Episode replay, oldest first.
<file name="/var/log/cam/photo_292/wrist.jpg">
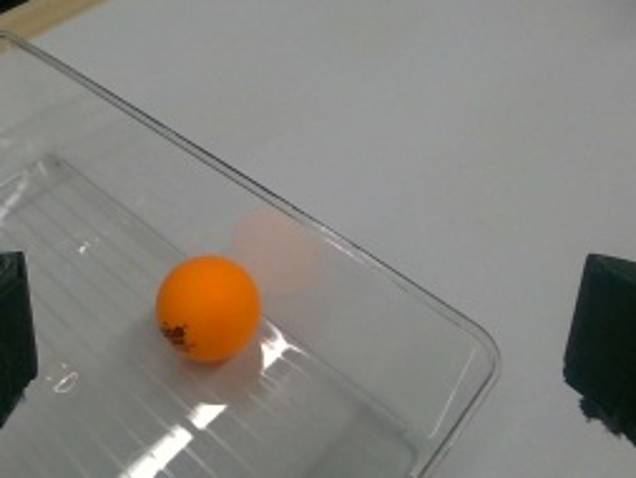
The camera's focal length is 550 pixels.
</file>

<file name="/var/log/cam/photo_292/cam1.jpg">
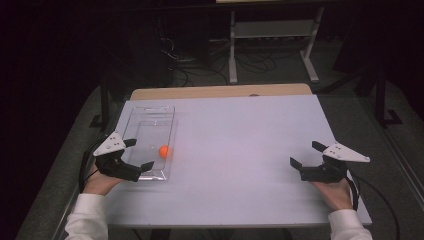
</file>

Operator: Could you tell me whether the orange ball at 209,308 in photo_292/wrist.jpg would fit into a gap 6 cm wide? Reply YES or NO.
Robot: YES
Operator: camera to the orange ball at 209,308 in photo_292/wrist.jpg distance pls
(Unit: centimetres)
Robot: ~20.1 cm
